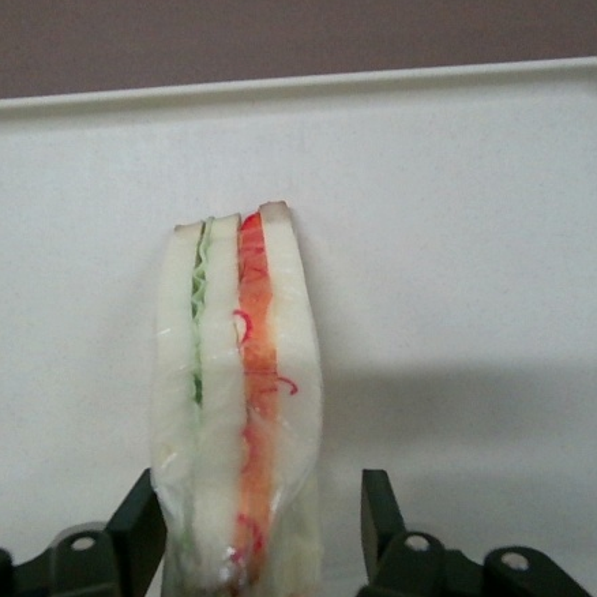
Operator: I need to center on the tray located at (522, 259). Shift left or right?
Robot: For the tray located at (522, 259), it's right.
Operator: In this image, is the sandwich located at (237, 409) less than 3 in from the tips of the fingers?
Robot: yes
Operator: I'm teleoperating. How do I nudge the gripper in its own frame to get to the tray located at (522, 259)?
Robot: You'd move 4.0 in right, 2.7 in up and 2.6 in forward.
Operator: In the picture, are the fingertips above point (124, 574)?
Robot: Yes.
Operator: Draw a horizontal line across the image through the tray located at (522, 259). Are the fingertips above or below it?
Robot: In the image, the fingertips are below the tray located at (522, 259).
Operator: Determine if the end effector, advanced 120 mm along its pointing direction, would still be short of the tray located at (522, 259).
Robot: no
